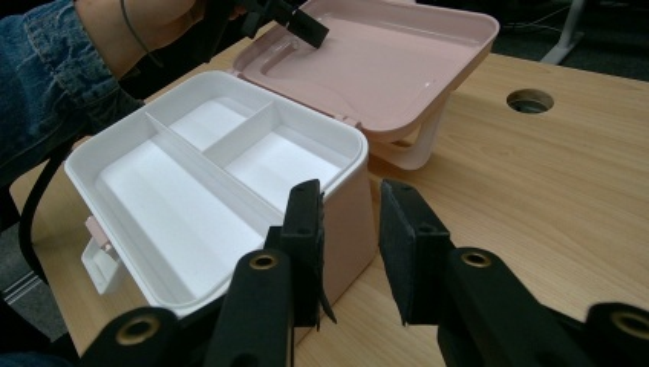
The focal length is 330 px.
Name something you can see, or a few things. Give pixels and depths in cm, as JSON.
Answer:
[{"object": "box", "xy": [190, 184], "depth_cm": 25.9}, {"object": "lid", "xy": [383, 61], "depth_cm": 31.6}]

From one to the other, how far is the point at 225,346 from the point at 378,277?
25.5 cm

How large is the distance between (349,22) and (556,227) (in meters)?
0.294

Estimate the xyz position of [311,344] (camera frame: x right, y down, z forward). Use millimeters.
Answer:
(-10, 128, 262)

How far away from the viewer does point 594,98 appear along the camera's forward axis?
37.8 cm

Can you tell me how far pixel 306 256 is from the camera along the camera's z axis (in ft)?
0.241

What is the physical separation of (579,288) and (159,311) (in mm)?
301

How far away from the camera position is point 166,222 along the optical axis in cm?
23.7

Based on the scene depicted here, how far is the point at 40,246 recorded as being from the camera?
0.397 meters

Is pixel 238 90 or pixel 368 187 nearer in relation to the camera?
pixel 368 187

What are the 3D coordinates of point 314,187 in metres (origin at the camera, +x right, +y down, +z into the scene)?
(-0.003, 0.001, 0.098)

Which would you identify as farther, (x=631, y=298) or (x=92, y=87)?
(x=92, y=87)

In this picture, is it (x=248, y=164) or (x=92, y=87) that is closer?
(x=248, y=164)

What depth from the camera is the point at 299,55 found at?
0.355 meters

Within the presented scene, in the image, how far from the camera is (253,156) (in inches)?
10.37

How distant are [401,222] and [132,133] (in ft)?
0.976

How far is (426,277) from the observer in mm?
75

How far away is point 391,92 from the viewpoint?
0.286 m
